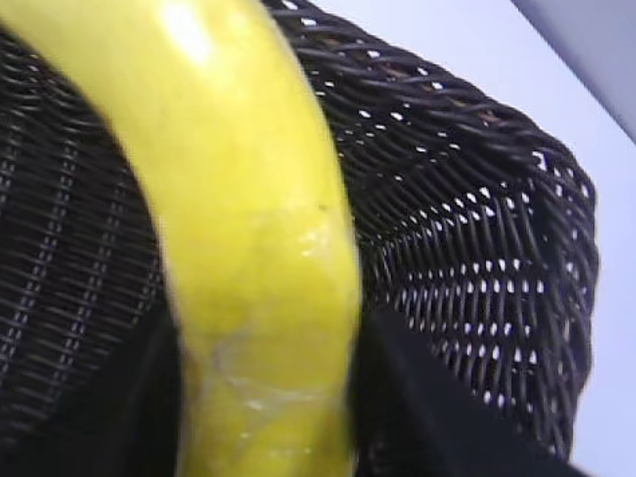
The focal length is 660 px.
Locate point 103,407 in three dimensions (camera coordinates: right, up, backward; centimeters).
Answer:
(-2.8, -2.2, -8.4)

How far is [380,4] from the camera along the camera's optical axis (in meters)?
0.28

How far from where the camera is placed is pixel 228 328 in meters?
0.10

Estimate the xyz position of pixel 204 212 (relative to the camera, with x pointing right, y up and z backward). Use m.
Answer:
(-0.016, 0.004, -0.093)

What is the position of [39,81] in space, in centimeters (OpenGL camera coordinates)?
(-9.6, 5.4, -22.2)

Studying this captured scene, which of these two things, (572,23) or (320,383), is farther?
(572,23)

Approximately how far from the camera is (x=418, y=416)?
8.4 centimetres

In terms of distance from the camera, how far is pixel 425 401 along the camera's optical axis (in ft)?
0.29

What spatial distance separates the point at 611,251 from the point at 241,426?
0.25m

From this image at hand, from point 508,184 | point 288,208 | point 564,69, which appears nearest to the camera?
point 288,208

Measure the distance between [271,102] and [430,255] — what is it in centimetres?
15.9

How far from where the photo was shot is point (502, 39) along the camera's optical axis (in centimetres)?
29.9

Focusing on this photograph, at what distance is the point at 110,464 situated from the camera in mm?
73

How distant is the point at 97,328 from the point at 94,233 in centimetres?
3.4

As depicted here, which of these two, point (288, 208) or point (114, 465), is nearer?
point (114, 465)

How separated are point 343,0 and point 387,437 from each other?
0.716ft

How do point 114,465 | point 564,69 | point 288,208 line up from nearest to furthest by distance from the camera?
point 114,465 → point 288,208 → point 564,69

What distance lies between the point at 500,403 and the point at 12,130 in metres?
0.19

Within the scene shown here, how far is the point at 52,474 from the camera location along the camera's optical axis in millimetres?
70

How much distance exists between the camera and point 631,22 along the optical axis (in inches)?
11.77

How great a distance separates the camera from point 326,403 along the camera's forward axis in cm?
10.3

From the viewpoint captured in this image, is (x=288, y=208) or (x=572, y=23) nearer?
(x=288, y=208)
